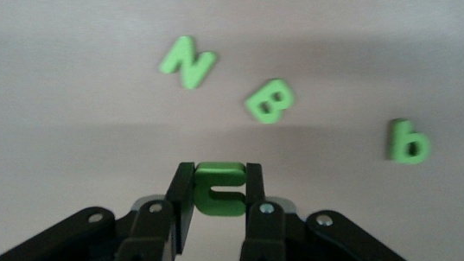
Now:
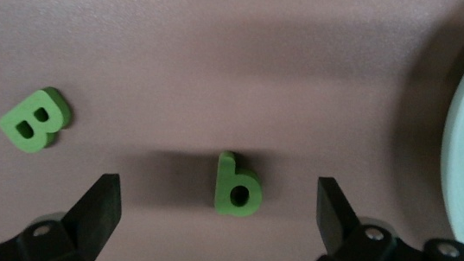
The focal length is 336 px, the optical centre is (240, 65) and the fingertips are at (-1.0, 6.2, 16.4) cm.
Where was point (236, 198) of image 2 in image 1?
[410, 151]
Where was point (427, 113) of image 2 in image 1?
out of view
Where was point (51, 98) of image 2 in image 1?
[282, 85]
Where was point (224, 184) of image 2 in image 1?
[401, 141]
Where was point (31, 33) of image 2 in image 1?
[267, 42]
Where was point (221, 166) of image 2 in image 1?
[398, 128]
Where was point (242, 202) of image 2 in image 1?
[414, 153]
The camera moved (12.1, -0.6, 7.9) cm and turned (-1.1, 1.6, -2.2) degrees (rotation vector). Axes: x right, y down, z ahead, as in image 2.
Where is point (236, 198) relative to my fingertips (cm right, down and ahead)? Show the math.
Same point in image 1: (410, 151)
Lens distortion: small
Without the rotation = (410, 151) rotated by (1.1, -1.6, 2.2) degrees = (394, 149)
Disparity in x = 394 - 236 = 158 px
Pixels from centre = 394 - 240 = 154 px
Depth = (focal length * move right - pixels from centre * move ahead) / disparity = (336 * 12.1 - 154 * 7.9) / 158 = (4065.6 - 1216.6) / 158 = 2849 / 158 = 18.0 cm
Right of the camera = (x - centre x) * depth / focal length = (236 - 240) * 18.0 / 336 = -0.2 cm
Down from the camera = (y - centre y) * depth / focal length = (198 - 65) * 18.0 / 336 = 7.1 cm
From the fingertips = (right, down, depth) - fingertips = (-0.2, 7.1, 18.0) - (-1.0, 6.2, 16.4) = (0.8, 0.9, 1.6) cm
Would the fingertips close on that exact spot? maybe
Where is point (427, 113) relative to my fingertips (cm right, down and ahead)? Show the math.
Same point in image 1: out of view, so can't triangulate
Estimated depth ≈ 18.0 cm
Right of the camera = (x - centre x) * depth / focal length = (427 - 240) * 18.0 / 336 = 10.0 cm
Down from the camera = (y - centre y) * depth / focal length = (113 - 65) * 18.0 / 336 = 2.6 cm
From the fingertips = (right, down, depth) - fingertips = (10.0, 2.6, 18.0) - (-1.0, 6.2, 16.4) = (11.0, -3.6, 1.6) cm
Would the fingertips close on that exact spot? no
